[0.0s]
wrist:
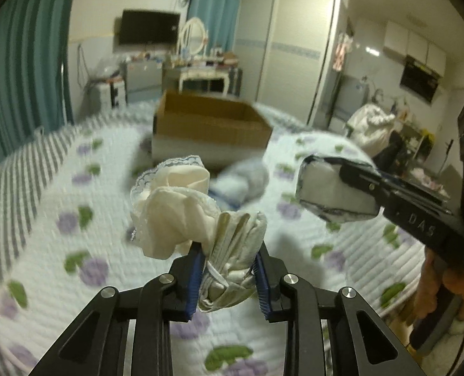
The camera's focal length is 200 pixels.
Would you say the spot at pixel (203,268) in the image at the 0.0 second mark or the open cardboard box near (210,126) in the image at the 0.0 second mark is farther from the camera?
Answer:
Looks like the open cardboard box near (210,126) in the image at the 0.0 second mark.
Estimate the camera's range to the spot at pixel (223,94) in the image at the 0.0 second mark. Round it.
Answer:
The spot at pixel (223,94) in the image at the 0.0 second mark sits about 237 cm away.
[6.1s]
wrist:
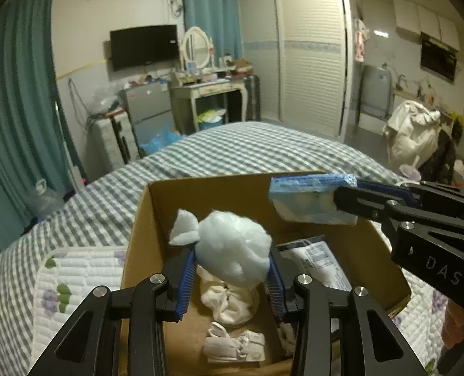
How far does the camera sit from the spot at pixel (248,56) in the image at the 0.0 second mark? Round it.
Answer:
232 cm.
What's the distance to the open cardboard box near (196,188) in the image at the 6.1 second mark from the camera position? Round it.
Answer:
The camera is 20 cm from the open cardboard box near (196,188) in the image at the 6.1 second mark.
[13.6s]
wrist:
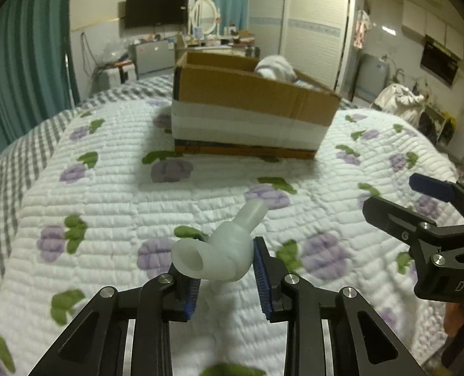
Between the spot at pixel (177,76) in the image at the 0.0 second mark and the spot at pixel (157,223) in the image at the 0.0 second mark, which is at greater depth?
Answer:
The farther one is the spot at pixel (177,76) in the image at the 0.0 second mark.
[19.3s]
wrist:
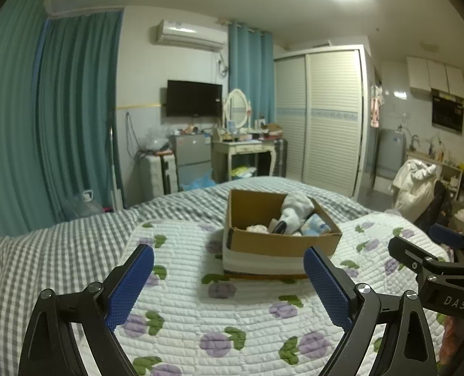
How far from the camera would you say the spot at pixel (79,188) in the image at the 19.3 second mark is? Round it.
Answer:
158 cm, roughly.
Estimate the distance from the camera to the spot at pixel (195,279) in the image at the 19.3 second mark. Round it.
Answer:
I'd say 33 cm.
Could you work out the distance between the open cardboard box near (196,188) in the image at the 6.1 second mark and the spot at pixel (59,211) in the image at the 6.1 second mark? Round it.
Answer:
~32 cm
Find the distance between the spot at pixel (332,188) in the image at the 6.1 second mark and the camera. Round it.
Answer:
Its depth is about 13 cm.
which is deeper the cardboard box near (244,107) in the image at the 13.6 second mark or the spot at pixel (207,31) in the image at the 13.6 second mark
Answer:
The spot at pixel (207,31) in the image at the 13.6 second mark sits farther back.
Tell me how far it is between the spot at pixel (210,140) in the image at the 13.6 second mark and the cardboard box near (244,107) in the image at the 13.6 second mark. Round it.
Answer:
~6 cm
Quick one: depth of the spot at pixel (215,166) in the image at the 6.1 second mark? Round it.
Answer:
40 cm, roughly.
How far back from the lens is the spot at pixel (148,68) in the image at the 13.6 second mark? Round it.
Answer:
Roughly 137 cm.
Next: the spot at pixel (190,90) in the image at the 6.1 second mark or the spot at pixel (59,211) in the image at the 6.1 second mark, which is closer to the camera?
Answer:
That's the spot at pixel (59,211) in the image at the 6.1 second mark.
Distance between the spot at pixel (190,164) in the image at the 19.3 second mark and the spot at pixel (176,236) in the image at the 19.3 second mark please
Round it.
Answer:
The distance is about 155 cm.
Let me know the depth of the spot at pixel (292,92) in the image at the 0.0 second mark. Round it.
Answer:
Roughly 219 cm from the viewpoint.
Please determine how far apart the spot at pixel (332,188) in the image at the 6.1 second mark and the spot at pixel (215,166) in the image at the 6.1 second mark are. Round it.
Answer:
Close to 29 cm.
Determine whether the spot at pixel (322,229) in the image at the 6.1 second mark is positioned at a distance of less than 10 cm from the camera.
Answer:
No.
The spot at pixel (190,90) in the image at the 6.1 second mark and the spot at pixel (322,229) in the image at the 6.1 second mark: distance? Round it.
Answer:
They're about 175 cm apart.
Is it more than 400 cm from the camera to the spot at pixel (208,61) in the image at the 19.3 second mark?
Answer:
No.
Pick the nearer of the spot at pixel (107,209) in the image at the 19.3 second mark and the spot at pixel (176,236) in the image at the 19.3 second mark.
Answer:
Going with the spot at pixel (176,236) in the image at the 19.3 second mark.
